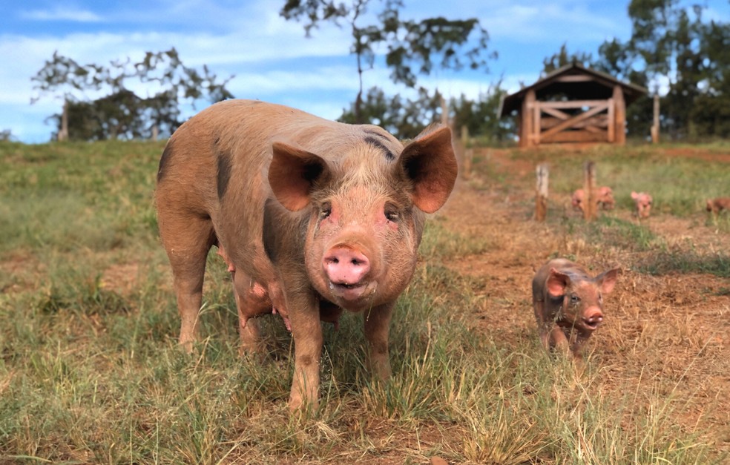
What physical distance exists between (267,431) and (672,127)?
44749 millimetres

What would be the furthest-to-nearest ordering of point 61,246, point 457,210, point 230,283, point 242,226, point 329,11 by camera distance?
point 329,11, point 457,210, point 61,246, point 230,283, point 242,226

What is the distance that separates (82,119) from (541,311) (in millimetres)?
48850

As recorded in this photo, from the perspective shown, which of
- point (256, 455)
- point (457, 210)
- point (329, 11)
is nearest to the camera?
point (256, 455)

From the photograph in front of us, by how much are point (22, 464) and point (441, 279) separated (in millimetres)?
3472

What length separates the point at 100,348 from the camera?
447 centimetres

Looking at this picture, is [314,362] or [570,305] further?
[570,305]

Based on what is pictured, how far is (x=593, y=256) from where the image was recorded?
5.90 m

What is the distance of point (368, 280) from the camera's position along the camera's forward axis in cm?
232

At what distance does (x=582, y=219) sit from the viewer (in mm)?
9031

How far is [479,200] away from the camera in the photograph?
12906 millimetres

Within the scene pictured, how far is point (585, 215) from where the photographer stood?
9156mm

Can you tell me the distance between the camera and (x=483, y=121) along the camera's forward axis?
1729 inches

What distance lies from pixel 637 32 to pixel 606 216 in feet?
135

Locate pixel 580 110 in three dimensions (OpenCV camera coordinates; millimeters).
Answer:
(9433, -5325, 28516)

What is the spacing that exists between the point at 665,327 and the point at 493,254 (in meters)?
2.71

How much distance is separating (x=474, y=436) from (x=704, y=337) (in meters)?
2.01

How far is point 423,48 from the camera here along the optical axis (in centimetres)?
3684

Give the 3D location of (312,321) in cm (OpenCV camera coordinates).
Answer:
(-24, 40, 295)

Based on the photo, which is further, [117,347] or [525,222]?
[525,222]

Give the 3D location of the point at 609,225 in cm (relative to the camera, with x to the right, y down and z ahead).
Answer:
(298, -8, 794)

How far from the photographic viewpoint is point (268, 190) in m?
3.03
